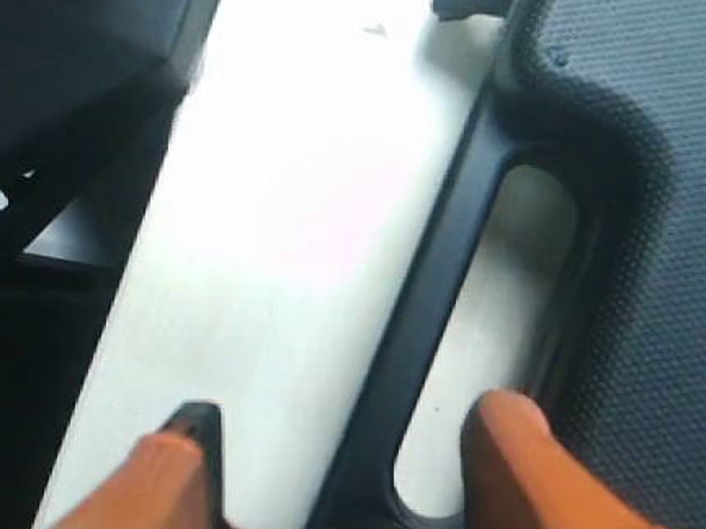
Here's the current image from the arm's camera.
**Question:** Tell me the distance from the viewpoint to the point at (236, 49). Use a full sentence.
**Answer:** The point at (236, 49) sits 0.253 meters from the camera.

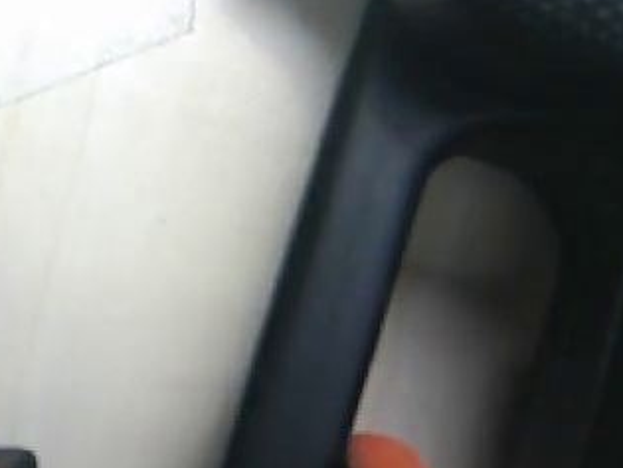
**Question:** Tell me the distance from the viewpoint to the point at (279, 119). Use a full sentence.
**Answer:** The point at (279, 119) sits 0.166 meters from the camera.

